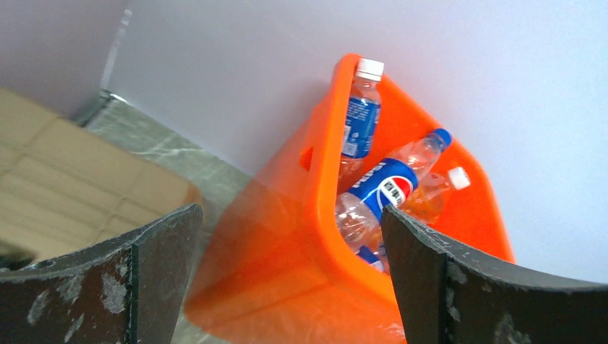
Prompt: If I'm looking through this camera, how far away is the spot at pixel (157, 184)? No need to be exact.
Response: 32cm

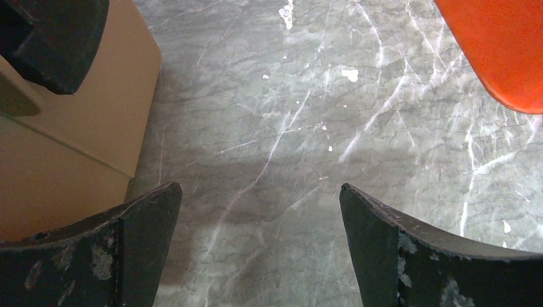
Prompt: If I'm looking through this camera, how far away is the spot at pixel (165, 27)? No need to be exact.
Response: 24cm

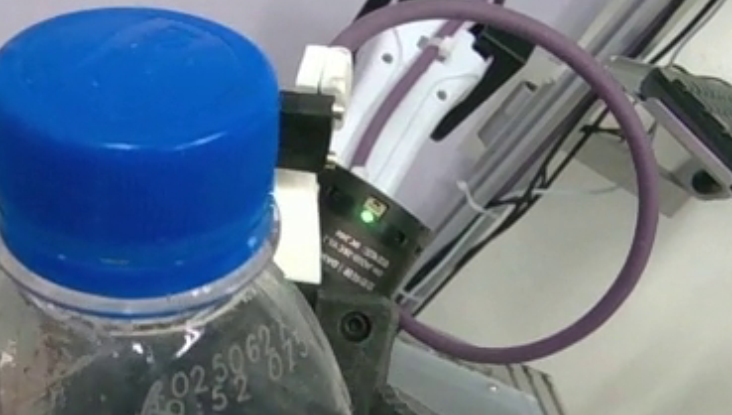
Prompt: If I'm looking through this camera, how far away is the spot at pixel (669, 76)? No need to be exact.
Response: 66cm

